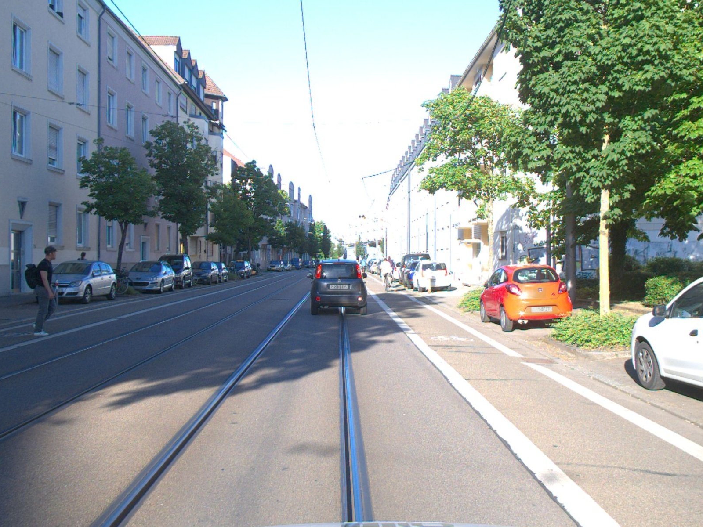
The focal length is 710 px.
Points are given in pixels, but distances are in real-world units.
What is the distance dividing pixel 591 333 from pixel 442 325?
15.6ft

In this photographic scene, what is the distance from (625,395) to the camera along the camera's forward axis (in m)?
8.59

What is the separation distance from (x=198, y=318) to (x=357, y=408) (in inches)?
461

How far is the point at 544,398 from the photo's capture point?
8.14 meters

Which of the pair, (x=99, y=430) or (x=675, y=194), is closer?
(x=99, y=430)

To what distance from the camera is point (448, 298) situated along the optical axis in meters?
28.1

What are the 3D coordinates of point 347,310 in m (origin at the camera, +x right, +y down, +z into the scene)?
(-0.10, 1.31, 20.61)

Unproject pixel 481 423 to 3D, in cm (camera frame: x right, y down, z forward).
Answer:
(123, 143, 668)

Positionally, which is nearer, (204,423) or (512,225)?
(204,423)

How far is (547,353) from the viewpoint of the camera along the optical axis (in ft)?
41.3

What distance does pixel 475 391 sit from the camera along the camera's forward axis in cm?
828

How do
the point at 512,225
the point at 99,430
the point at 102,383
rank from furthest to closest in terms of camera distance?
the point at 512,225
the point at 102,383
the point at 99,430

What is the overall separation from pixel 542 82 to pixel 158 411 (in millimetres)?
8874

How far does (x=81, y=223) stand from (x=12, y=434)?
99.6 feet

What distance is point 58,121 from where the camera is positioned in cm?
3098

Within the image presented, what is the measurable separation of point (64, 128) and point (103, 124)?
5462 mm

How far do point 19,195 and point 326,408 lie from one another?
2380 centimetres

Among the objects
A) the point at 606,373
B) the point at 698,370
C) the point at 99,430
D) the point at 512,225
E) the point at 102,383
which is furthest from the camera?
the point at 512,225

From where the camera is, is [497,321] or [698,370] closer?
[698,370]

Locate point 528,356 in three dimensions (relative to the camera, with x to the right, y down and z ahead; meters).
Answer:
(3.02, 1.52, 12.05)

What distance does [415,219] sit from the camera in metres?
70.3

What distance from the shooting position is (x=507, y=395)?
825cm

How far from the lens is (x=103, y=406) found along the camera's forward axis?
7379 mm
